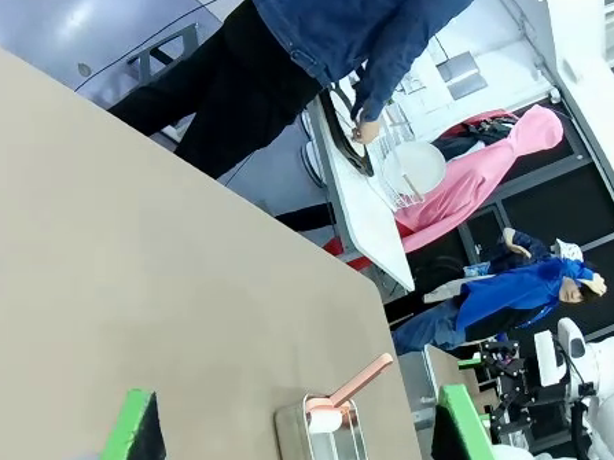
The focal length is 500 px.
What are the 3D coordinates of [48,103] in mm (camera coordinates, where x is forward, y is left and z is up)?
(495, 287, 145)

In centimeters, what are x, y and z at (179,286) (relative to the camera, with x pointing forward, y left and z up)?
(58.9, 15.5, -6.7)

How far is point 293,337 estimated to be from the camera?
0.795 meters

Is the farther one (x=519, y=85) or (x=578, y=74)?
(x=519, y=85)

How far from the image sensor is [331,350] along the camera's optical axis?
912 mm

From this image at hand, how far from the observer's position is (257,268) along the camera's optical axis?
0.778 metres

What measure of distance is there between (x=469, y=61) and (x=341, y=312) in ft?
15.429

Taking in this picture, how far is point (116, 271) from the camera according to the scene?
1.638 ft

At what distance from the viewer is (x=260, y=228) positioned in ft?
2.782

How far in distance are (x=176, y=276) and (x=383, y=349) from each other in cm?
72.7

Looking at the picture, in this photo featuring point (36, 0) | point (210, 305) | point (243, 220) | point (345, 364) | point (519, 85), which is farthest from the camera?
point (519, 85)

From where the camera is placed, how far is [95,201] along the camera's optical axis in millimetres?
513

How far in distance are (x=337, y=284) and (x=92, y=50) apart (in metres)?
1.461

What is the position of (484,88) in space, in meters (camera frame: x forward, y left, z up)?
(4.882, -1.856, 1.498)

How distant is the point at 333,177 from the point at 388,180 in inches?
20.81

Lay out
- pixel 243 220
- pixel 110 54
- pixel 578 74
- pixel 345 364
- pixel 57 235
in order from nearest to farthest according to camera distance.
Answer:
1. pixel 57 235
2. pixel 243 220
3. pixel 345 364
4. pixel 110 54
5. pixel 578 74

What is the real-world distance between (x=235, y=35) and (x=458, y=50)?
4455 mm

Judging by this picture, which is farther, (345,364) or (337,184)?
(337,184)

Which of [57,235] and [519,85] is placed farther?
[519,85]

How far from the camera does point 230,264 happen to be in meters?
0.710

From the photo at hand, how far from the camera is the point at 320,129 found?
1.541 m

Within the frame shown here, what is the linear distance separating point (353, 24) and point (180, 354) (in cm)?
86.0

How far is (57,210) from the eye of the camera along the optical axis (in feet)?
1.493
